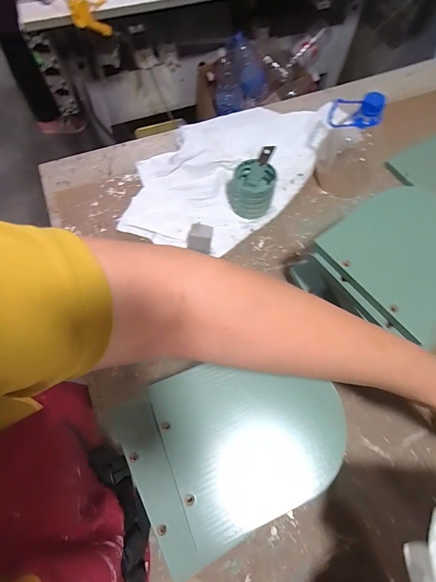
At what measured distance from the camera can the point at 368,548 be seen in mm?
329

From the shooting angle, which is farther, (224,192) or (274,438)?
(224,192)

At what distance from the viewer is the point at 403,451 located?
1.204 ft

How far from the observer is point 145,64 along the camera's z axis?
1246 millimetres

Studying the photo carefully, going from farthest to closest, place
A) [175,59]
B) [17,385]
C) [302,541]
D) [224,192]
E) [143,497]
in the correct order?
[175,59], [224,192], [302,541], [143,497], [17,385]

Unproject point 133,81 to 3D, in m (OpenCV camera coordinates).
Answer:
(-0.355, -0.874, 1.297)

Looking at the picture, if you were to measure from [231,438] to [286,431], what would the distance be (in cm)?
5.3

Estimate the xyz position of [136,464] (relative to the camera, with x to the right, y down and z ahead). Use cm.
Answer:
(-7.7, 16.3, 29.3)

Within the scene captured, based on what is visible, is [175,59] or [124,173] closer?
[124,173]

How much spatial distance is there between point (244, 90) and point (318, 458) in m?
1.439

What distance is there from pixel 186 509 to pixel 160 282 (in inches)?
8.74

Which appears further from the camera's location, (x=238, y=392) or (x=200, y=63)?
(x=200, y=63)

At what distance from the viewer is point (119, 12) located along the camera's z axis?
2.700ft

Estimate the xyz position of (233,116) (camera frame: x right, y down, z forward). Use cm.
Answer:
(3.1, -33.8, 60.1)

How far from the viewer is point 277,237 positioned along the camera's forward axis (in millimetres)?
490

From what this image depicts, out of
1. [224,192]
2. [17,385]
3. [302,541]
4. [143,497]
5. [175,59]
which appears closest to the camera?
[17,385]

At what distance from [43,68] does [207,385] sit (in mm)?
1104

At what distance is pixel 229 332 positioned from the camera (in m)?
0.188

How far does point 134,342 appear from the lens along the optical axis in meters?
0.172

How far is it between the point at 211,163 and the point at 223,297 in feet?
1.285

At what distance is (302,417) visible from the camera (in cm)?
29.6

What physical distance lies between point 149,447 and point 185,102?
5.054 feet

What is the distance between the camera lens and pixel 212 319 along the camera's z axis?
0.597ft
